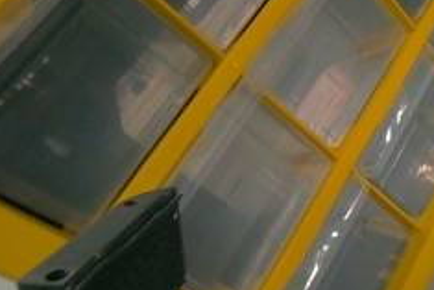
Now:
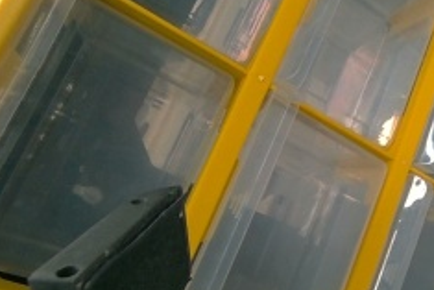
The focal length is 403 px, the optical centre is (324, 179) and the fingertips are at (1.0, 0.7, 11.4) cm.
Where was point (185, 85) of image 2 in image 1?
[168, 61]
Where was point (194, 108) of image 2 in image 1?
[171, 82]
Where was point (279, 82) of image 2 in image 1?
[250, 71]
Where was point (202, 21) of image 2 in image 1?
[200, 16]
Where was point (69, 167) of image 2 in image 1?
[44, 117]
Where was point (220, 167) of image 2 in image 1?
[181, 137]
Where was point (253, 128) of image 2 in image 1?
[219, 107]
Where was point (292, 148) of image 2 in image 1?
[251, 134]
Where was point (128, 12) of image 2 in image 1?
out of view
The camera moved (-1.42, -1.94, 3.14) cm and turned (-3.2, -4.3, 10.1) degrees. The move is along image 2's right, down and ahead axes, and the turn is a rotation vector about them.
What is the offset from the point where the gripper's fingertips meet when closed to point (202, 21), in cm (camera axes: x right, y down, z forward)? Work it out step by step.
Match in image 1: (200, 16)
Lens distortion: too large to triangulate
Estimated depth ≈ 18.7 cm
Right of the camera = (x - centre x) × depth / focal length = (202 - 324) × 18.7 / 403 = -5.7 cm
Down from the camera = (y - centre y) × depth / focal length = (21 - 179) × 18.7 / 403 = -7.3 cm
From the fingertips = (right, down, depth) - fingertips = (-5.7, -7.3, 18.7) - (1.0, 0.7, 11.4) = (-6.7, -8.0, 7.3) cm
If I closed now, would that point be between the fingertips? no
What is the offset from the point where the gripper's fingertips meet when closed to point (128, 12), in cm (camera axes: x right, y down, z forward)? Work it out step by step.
Match in image 1: out of view, so can't triangulate
Estimated depth ≈ 17.1 cm
Right of the camera = (x - centre x) × depth / focal length = (128 - 324) × 17.1 / 403 = -8.3 cm
Down from the camera = (y - centre y) × depth / focal length = (12 - 179) × 17.1 / 403 = -7.1 cm
From the fingertips = (right, down, depth) - fingertips = (-8.3, -7.1, 17.1) - (1.0, 0.7, 11.4) = (-9.3, -7.8, 5.7) cm
If I closed now, would that point be between the fingertips? no
